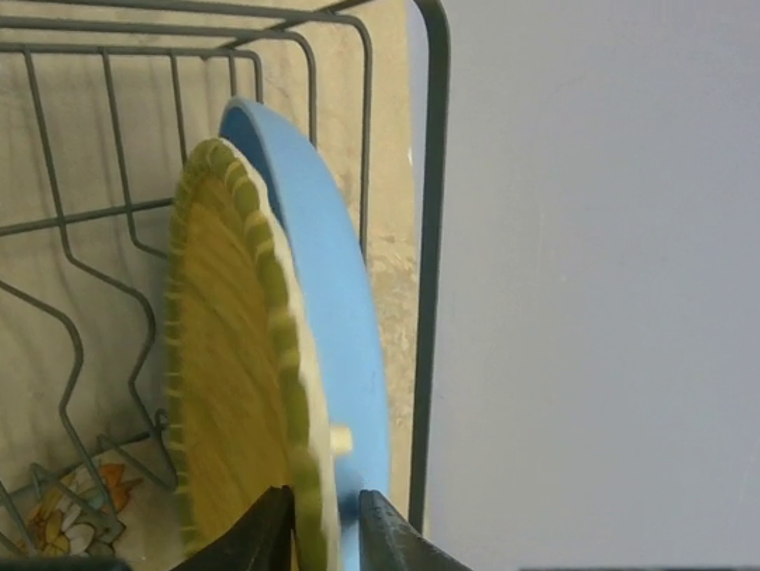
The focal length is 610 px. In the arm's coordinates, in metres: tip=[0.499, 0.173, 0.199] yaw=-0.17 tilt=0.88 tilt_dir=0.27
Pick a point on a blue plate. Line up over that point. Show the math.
Blue plate: pixel (269, 139)
Going straight down, the gripper lands at: (16, 321)
Error right in the image ≈ 0.020 m
Error up in the image ≈ 0.079 m
Image right, in the arm's axes = (cos(yaw), sin(yaw)) = (cos(-0.17), sin(-0.17)) = (0.986, -0.169)
Image up, in the arm's axes = (-sin(yaw), cos(yaw)) = (0.169, 0.986)
Move = error right × image right + error up × image up = 0.020 × (0.986, -0.169) + 0.079 × (0.169, 0.986) = (0.033, 0.075) m
Target = tip + move = (0.499, 0.173) + (0.033, 0.075) = (0.532, 0.248) m
Length of the move = √(0.033² + 0.075²) = 0.082 m
Lined up before moving (within 0.02 m)? 0.082 ≥ 0.02, so no
